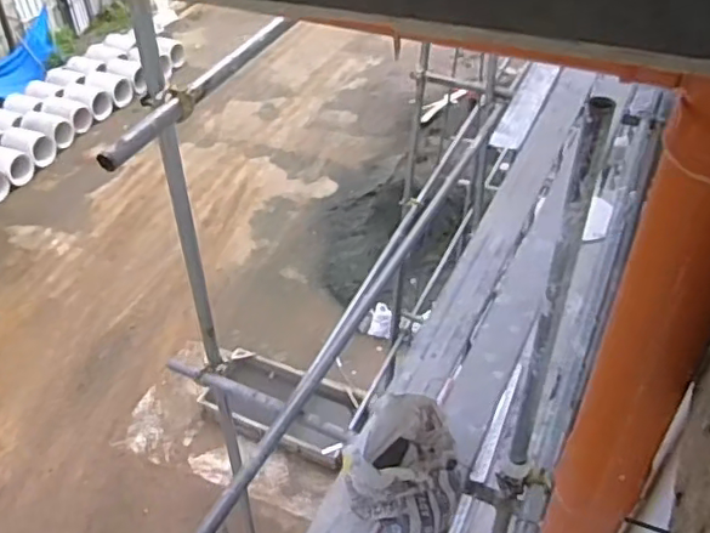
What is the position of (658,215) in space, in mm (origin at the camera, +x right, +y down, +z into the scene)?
(313, -51, 731)

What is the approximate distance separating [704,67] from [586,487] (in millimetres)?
803

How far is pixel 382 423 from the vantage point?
1559mm

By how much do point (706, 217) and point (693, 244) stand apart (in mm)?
34

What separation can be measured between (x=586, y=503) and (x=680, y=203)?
18.68 inches

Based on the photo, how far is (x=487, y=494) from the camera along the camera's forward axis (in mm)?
1953

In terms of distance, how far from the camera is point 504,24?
1.016ft

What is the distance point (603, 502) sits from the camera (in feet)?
3.11

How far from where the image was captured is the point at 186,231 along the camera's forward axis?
76.39 inches

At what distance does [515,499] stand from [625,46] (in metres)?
1.83

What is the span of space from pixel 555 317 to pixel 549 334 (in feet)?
0.19

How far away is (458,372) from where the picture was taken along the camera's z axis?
2.10m

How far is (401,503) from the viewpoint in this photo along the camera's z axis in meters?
1.68

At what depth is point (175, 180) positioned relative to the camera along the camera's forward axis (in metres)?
1.81

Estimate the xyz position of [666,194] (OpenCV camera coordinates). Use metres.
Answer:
(0.312, -0.070, 0.712)

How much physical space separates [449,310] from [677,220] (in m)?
1.73

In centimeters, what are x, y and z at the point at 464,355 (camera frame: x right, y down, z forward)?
(33.6, 27.8, 213.3)

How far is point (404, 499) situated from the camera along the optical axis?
1.68m
